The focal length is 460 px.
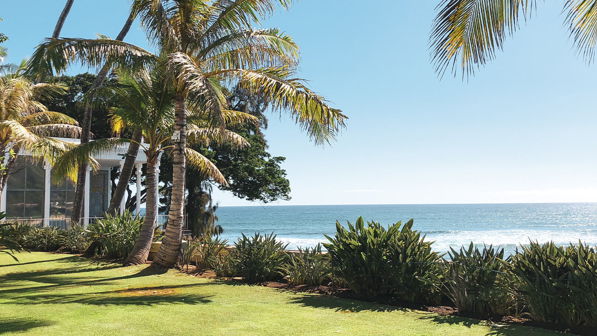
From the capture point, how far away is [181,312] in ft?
21.0

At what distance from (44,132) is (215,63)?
10.4 metres

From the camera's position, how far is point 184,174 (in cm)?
1146

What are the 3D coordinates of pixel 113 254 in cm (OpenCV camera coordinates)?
(-503, 236, 1283)

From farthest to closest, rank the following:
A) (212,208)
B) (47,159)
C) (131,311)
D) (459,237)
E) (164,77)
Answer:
(459,237) > (212,208) > (47,159) > (164,77) > (131,311)

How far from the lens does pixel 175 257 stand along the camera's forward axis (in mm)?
11260

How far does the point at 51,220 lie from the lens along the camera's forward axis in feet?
63.5

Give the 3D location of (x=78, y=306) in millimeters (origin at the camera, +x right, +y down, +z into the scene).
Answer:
(-3139, 1984, 6760)

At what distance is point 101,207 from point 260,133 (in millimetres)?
10135

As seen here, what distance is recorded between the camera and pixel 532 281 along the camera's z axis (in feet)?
18.7

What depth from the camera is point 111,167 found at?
1077 inches

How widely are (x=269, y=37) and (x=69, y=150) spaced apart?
20.6 feet

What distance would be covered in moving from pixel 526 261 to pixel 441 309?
4.49 feet

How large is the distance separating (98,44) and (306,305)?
279 inches

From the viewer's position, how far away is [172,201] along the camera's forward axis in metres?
11.5

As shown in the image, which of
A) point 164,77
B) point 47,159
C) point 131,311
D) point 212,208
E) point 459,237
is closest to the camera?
point 131,311

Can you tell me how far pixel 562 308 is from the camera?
5.29m

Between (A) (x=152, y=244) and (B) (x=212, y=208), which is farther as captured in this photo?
(B) (x=212, y=208)

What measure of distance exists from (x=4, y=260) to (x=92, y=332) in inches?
357

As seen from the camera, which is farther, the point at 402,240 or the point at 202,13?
the point at 202,13

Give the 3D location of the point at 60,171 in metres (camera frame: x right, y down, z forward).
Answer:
(-6.44, 0.09, 12.84)

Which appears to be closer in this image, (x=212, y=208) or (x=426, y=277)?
(x=426, y=277)

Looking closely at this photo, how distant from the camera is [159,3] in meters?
10.4
